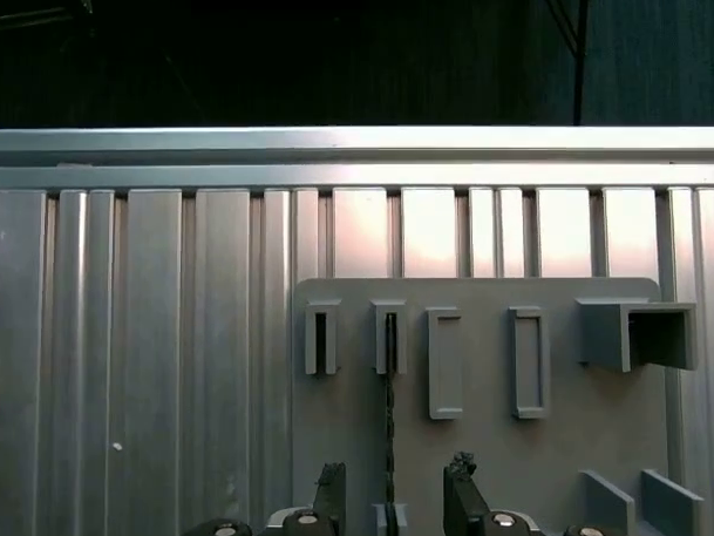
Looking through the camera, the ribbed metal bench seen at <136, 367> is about 26 centimeters away.
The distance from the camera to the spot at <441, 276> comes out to 27 centimeters.
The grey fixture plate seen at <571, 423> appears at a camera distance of 26 centimeters.
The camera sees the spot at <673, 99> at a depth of 112 centimeters.
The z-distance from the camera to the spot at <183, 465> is 26 centimeters.
